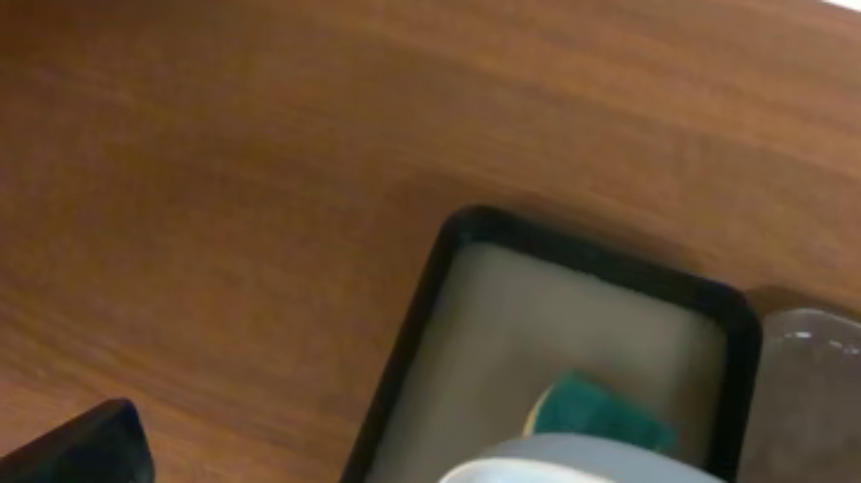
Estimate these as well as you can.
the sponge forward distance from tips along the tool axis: 0.238 metres.
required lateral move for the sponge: Right.
